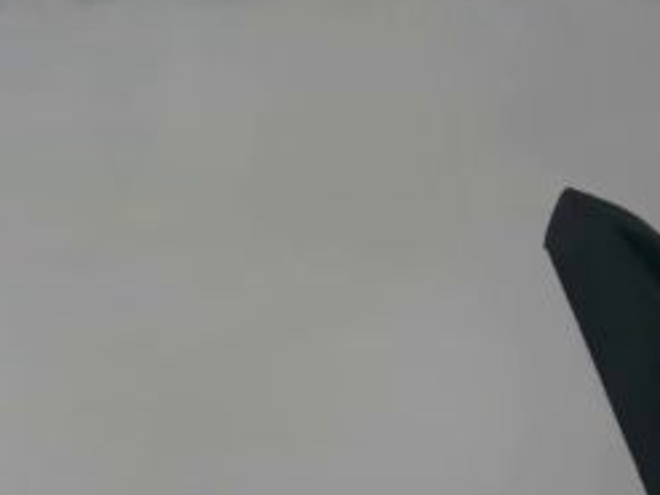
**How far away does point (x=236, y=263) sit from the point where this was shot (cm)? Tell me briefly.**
32.0 cm, roughly.

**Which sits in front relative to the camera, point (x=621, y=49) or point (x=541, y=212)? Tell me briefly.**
The nearer one is point (x=541, y=212).

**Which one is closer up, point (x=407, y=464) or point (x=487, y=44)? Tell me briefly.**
Pretty sure it's point (x=407, y=464).

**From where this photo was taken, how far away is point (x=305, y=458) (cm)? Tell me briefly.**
26.4 cm or so.

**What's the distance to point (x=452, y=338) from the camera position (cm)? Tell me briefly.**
Approximately 30.7 cm.

